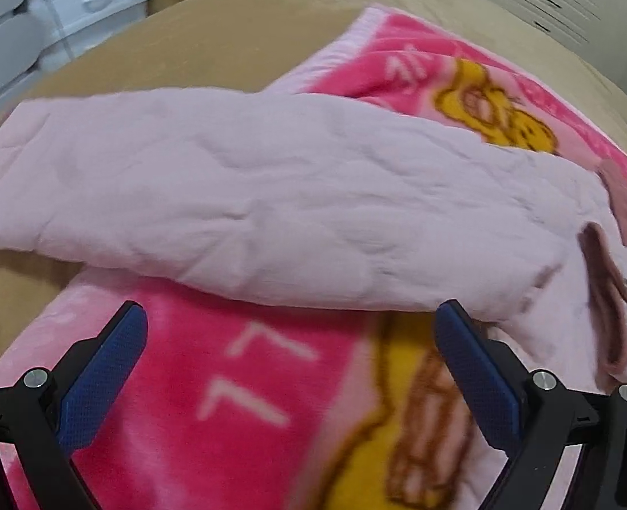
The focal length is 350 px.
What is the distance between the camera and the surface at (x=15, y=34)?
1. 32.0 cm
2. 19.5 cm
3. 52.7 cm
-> 3
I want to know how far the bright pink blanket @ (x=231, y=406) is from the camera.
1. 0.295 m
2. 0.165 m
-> 2
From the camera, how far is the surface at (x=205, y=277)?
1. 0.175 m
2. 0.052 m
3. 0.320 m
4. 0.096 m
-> 1
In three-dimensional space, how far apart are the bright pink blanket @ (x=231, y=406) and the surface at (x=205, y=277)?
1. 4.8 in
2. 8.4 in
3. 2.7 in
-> 3
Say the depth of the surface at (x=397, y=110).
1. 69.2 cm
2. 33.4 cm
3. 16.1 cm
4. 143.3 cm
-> 2
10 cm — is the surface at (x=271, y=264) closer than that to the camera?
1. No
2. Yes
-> 1
